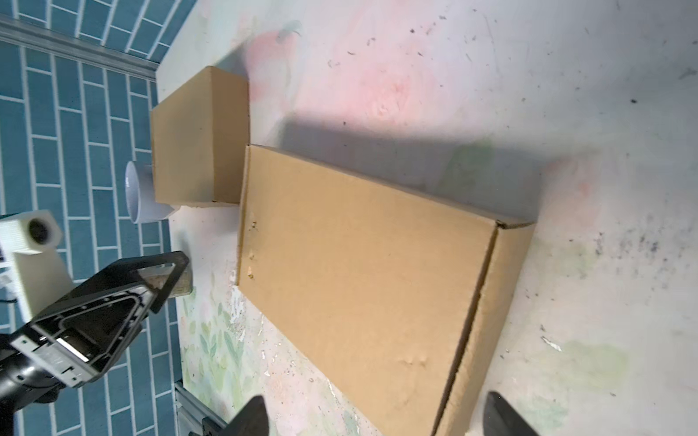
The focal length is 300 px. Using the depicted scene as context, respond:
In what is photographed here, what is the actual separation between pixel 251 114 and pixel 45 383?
35.2cm

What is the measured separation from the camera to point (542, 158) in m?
0.18

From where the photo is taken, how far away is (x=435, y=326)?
17.0 centimetres

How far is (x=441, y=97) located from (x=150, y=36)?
752 mm

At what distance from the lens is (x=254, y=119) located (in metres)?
0.43

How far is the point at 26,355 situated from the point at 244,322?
234mm

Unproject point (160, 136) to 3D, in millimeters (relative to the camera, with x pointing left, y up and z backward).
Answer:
(333, 133, -570)

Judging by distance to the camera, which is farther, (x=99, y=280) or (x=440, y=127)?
(x=99, y=280)

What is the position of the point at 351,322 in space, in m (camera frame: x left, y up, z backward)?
(-0.003, -0.075, -0.223)

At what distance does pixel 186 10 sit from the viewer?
0.65 meters

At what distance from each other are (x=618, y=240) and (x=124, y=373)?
2.977ft

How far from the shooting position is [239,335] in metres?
0.49

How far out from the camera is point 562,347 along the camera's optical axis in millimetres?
168

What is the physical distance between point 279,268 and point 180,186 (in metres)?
0.30

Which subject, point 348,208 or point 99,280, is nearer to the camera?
point 348,208

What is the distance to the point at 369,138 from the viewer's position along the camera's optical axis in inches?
11.01

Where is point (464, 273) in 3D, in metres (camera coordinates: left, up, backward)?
(-0.064, -0.029, -0.157)

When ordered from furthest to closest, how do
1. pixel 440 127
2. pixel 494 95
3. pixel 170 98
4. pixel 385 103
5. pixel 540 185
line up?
pixel 170 98, pixel 385 103, pixel 440 127, pixel 494 95, pixel 540 185

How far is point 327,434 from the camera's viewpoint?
0.33 m

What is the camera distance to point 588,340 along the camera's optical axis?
0.521 ft

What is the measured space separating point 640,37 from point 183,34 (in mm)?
704

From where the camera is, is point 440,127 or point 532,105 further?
point 440,127

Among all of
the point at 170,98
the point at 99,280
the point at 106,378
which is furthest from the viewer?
the point at 106,378
